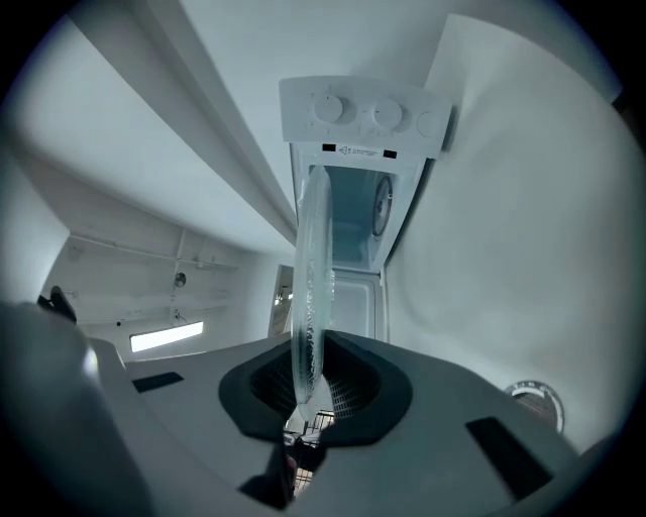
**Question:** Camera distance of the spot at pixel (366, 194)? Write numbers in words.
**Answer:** fifty-three centimetres

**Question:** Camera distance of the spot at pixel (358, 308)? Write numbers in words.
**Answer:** thirty-nine centimetres

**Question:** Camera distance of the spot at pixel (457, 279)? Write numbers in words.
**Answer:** sixteen centimetres

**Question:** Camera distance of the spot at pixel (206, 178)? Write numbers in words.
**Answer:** fifty-eight centimetres

